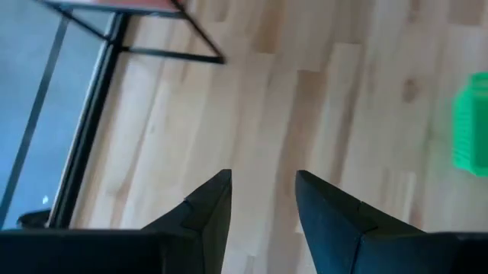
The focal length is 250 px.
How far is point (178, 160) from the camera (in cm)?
38.9
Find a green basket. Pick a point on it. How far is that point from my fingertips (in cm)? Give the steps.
Where the fingertips would meet: at (268, 182), depth ≈ 11.0 cm
Green basket: at (470, 153), depth ≈ 25.9 cm
Ahead = object depth - fingertip depth = 25.9 - 11.0 = 14.9 cm
Right of the fingertips ≈ 22.8 cm
Down from the fingertips ≈ -0.4 cm
Distance = √(ahead² + right² + down²) = √(14.9² + 22.8² + (-0.4)²) = 27.2 cm
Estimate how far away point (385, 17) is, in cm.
35.0
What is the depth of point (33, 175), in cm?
139.0
